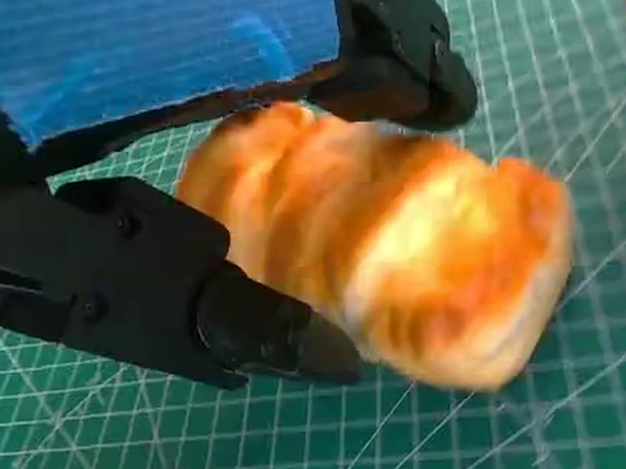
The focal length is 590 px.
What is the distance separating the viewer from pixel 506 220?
0.125 meters

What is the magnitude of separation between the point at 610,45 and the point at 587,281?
94mm

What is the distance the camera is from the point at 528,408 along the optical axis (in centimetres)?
13.2

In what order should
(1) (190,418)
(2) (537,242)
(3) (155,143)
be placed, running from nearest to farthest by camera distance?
(2) (537,242), (1) (190,418), (3) (155,143)

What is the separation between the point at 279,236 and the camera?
13.8cm

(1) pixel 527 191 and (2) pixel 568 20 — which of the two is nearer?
(1) pixel 527 191

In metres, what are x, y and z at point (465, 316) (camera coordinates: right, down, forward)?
(0.031, 0.017, 0.118)

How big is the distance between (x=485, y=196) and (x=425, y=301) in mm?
27

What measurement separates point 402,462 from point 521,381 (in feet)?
0.111

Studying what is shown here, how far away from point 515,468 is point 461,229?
54 mm

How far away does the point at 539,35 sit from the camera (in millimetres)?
208

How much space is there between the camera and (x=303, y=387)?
0.160 metres

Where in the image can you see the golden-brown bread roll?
(385,245)

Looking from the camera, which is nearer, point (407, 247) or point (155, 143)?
point (407, 247)

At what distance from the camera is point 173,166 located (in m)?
0.245

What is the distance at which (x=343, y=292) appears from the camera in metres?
0.125

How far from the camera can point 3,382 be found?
0.680 feet

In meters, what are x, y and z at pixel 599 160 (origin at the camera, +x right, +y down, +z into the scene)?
(0.083, -0.022, 0.166)
